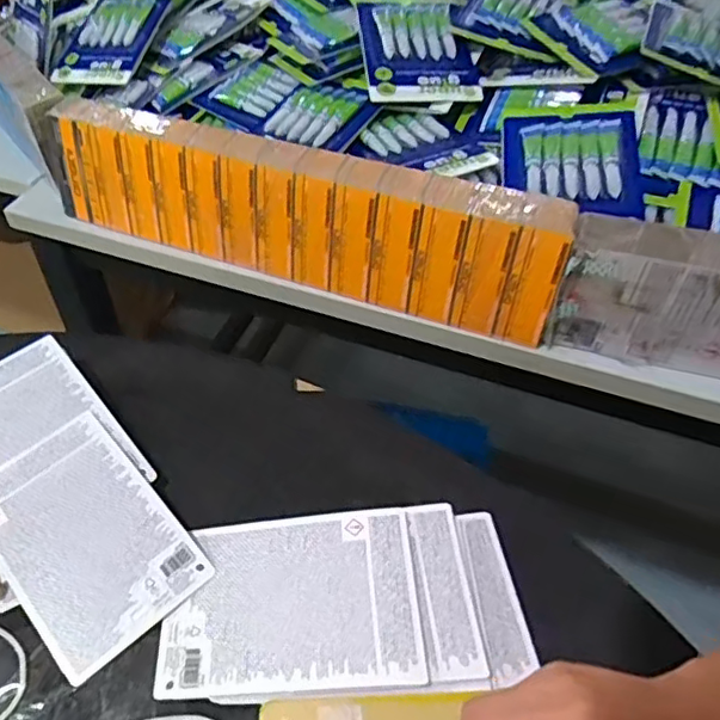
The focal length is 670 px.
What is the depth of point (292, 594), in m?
0.438
